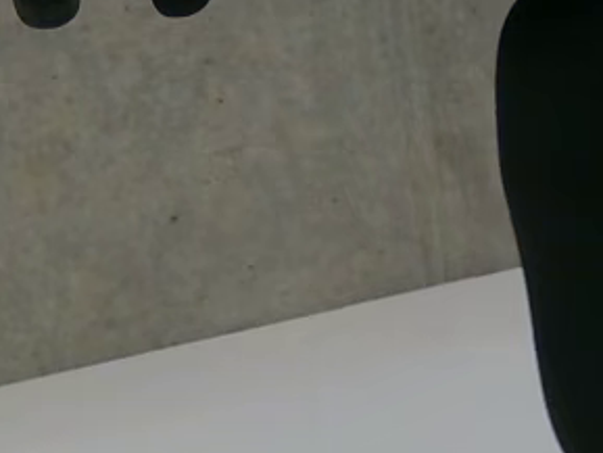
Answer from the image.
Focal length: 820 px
The distance between the lens and the point at (x=393, y=216) is 27 inches.
Along the camera's viewing axis, the point at (x=439, y=197) is 27 inches out.
The straight-line distance between the point at (x=362, y=15) and the point at (x=447, y=230) is 7 inches.
From the viewpoint of this photo, the point at (x=362, y=15) is 26 inches away.
The picture puts the point at (x=447, y=230) at a depth of 27 inches.
Measured from the camera, the point at (x=451, y=188) is 27 inches away.
